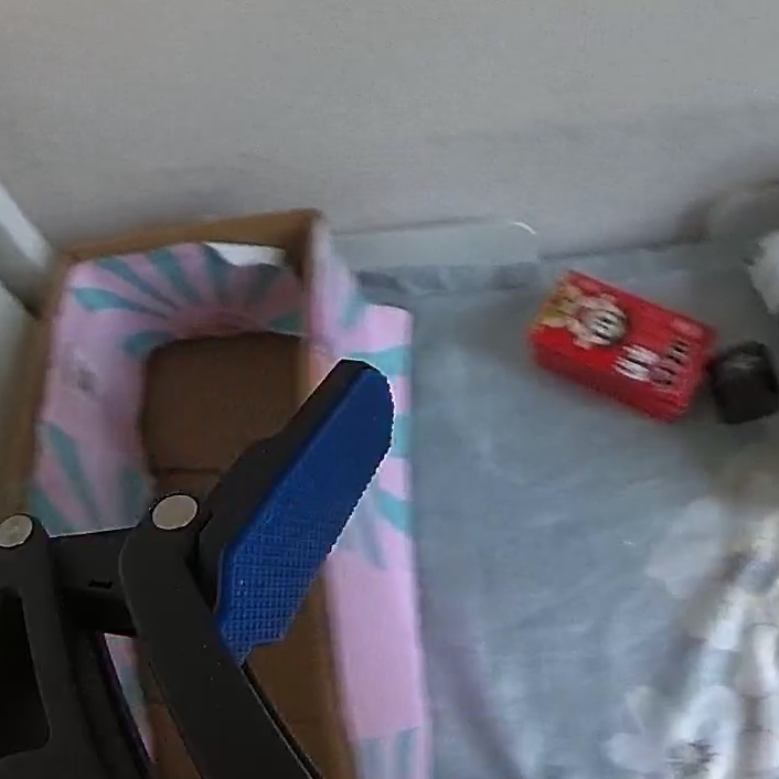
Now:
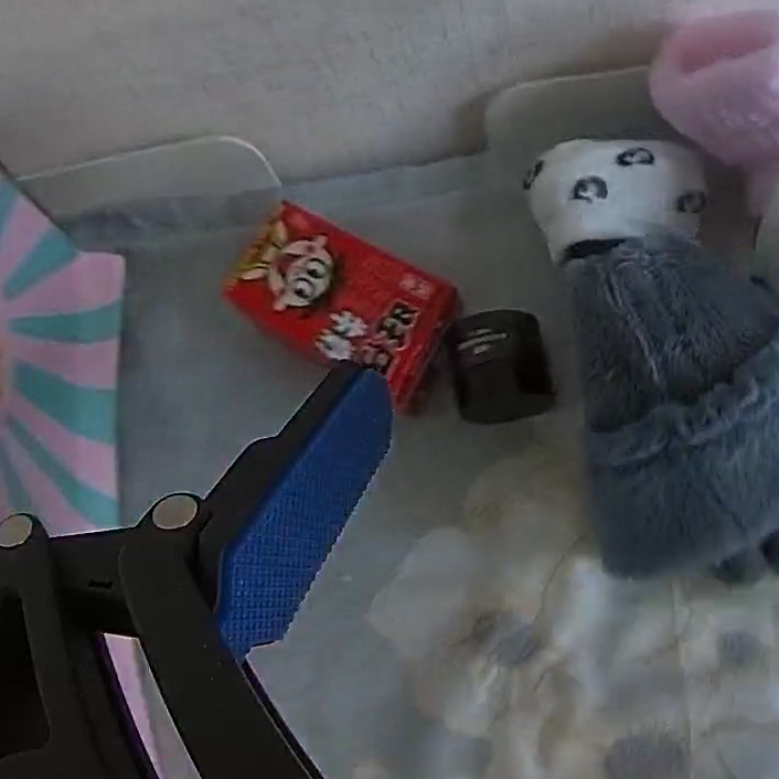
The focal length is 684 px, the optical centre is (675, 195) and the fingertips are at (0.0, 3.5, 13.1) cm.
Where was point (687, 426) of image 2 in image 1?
out of view
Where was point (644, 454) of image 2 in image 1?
out of view
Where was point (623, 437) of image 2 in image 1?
out of view
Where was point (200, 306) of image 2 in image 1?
[482, 348]
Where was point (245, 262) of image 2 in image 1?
[544, 312]
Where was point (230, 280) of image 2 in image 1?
[533, 326]
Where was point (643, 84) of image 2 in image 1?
out of view
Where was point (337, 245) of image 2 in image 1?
[622, 301]
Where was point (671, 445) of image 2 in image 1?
out of view
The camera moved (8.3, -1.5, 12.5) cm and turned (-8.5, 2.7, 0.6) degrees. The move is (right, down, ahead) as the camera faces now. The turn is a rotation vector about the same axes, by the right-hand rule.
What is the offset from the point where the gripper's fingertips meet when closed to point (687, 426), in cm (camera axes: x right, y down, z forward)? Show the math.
In image 1: out of view, so can't triangulate
Depth by eye ≈ 20.1 cm
Right of the camera ≈ 0.3 cm
Down from the camera ≈ 7.1 cm
Offset = (right, down, depth) − fingertips = (0.3, 7.1, 20.1) − (0.0, 3.5, 13.1) = (0.3, 3.6, 7.0) cm
Between the fingers? no
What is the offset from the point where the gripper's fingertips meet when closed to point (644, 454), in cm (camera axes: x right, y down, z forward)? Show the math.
In image 1: out of view, so can't triangulate
Depth by eye ≈ 20.2 cm
Right of the camera ≈ -1.0 cm
Down from the camera ≈ 8.1 cm
Offset = (right, down, depth) − fingertips = (-1.0, 8.1, 20.2) − (0.0, 3.5, 13.1) = (-1.0, 4.6, 7.1) cm
Between the fingers? no
